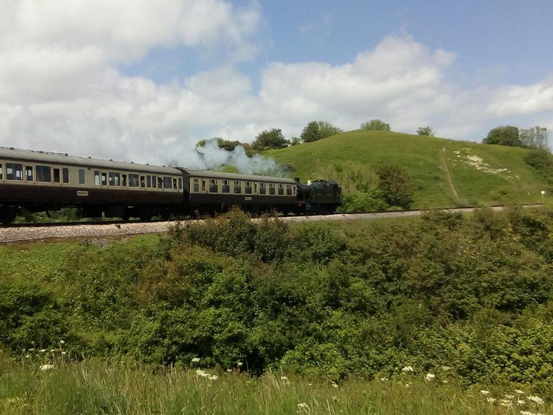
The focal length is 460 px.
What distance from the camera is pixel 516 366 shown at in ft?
34.0

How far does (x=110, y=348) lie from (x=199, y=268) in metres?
3.98

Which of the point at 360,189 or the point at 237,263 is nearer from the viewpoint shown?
the point at 237,263

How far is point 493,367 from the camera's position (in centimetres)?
1034

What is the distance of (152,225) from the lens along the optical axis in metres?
21.1

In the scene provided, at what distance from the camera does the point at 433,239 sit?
1678 centimetres

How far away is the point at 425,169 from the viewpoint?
79.9 meters

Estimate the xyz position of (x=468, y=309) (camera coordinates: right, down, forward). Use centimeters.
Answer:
(529, 282, 1318)

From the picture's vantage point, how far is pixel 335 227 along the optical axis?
2534cm

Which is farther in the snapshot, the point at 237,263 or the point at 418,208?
the point at 418,208

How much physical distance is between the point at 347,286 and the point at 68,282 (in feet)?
28.0

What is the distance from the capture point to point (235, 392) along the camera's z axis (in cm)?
633

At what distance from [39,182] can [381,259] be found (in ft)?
47.0

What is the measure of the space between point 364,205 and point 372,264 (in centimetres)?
3302

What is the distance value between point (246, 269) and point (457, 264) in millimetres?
6584

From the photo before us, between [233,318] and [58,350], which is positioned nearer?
[58,350]

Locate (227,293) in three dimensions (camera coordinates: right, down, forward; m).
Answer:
(-1.42, 2.47, 13.05)

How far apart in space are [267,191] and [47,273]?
2205cm

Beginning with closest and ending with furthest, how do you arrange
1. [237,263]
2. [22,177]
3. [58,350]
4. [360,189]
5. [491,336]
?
1. [58,350]
2. [491,336]
3. [237,263]
4. [22,177]
5. [360,189]

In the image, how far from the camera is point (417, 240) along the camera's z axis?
56.1 ft

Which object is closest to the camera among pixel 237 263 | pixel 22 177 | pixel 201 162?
pixel 237 263

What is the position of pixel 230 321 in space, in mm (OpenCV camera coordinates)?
(-1219, 2976, 11925)

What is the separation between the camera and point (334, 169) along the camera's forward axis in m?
60.8
